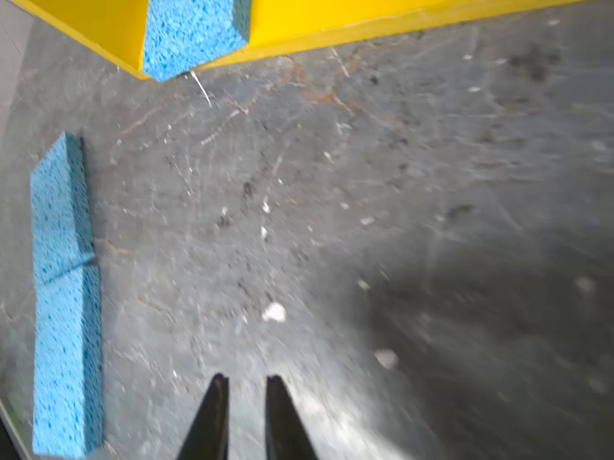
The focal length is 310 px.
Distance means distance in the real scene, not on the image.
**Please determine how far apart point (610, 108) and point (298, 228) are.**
The distance is about 11.0cm.

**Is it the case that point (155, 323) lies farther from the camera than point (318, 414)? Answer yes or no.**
yes

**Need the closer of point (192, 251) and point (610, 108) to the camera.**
It's point (610, 108).

